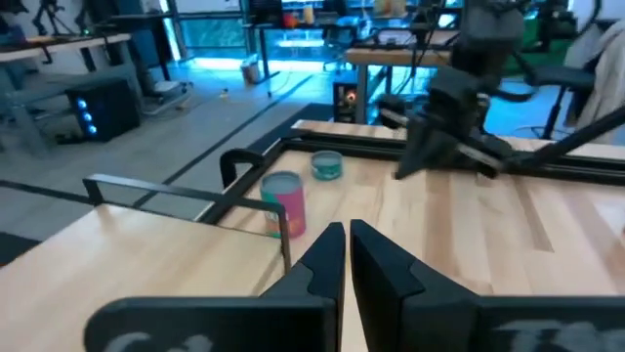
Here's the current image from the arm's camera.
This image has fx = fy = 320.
Measured from the camera, pixel x=95, y=165 is 2.50 meters away.
The depth of pixel x=608, y=247 is 0.43 meters.
From where the picture was taken, pixel x=222, y=124 is about 3.17 meters away.
From the lens, pixel x=212, y=231 is about 0.27 meters away.
Of pixel x=315, y=92 and pixel x=11, y=186, the shallower in depth is pixel x=11, y=186.
The distance between the lens and pixel x=228, y=147 is 2.71 meters.
